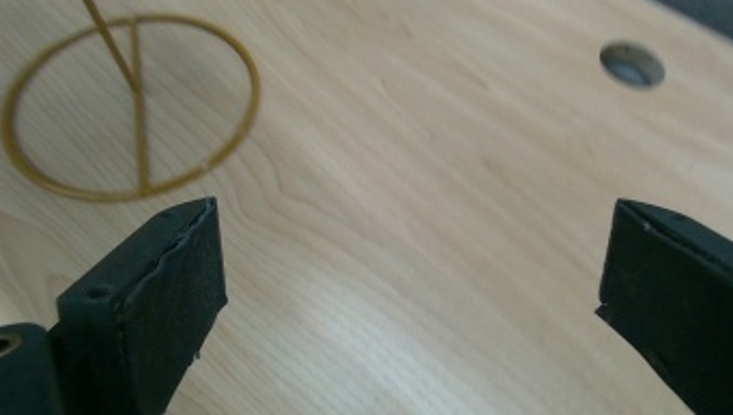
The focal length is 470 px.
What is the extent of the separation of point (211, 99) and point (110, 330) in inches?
10.59

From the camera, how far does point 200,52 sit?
32.7 centimetres

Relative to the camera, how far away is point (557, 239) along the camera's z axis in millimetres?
271

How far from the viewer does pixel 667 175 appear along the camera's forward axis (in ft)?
0.977

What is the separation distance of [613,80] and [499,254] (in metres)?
0.176

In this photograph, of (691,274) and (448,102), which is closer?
(691,274)

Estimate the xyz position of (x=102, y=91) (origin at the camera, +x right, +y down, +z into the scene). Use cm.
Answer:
(-17.5, -7.7, 30.6)

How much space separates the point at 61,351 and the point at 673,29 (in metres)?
0.453

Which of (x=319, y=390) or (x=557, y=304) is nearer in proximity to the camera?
(x=319, y=390)

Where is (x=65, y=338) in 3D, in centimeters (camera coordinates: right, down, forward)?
(-4.0, 1.7, 6.3)

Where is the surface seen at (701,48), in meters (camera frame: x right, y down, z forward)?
(0.265, -0.126, 0.359)

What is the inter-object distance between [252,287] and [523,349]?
0.144 meters

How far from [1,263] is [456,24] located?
13.05 inches

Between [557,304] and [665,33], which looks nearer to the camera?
[557,304]

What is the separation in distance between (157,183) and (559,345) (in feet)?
0.785

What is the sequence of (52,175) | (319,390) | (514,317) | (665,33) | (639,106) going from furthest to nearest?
1. (665,33)
2. (639,106)
3. (52,175)
4. (514,317)
5. (319,390)

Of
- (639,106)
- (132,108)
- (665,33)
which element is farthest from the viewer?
(665,33)

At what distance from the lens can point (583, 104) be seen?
1.063 ft

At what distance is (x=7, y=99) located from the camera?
296 millimetres

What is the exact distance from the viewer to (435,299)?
25.0 cm

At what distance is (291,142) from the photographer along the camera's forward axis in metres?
0.294

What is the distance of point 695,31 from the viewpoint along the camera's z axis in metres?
0.369

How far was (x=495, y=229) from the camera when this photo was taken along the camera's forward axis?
0.894ft
